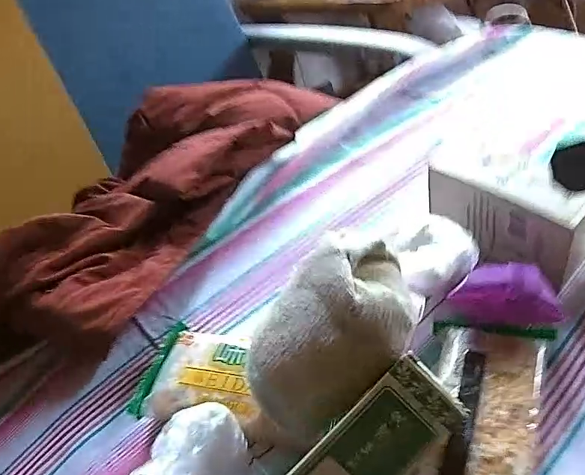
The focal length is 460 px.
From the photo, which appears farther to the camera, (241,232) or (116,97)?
(116,97)

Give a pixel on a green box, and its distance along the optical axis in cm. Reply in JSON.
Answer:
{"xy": [371, 442], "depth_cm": 14.3}

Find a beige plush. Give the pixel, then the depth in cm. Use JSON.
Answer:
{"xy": [330, 324], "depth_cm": 15.9}

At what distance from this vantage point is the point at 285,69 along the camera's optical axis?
50.96 inches

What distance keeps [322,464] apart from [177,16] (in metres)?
0.890

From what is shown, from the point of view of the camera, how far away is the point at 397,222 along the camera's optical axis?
0.306m

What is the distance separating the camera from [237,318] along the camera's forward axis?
0.879 feet

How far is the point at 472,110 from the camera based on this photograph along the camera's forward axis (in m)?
0.416

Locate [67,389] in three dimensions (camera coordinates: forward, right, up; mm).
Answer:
(255, -145, -88)

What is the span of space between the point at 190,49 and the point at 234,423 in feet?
2.719

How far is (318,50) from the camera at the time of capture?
784 millimetres

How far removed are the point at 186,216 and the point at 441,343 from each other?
205mm

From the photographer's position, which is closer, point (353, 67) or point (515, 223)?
point (515, 223)

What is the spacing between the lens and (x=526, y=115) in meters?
0.397

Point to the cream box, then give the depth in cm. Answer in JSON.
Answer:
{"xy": [511, 213], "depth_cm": 23.3}

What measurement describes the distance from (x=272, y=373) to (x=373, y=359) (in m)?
0.041

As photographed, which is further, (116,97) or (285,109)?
(116,97)

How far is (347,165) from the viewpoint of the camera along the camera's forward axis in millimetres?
374

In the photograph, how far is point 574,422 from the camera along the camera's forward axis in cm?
16.8

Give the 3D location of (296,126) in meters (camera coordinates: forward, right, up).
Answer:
(0.559, 0.003, 0.139)
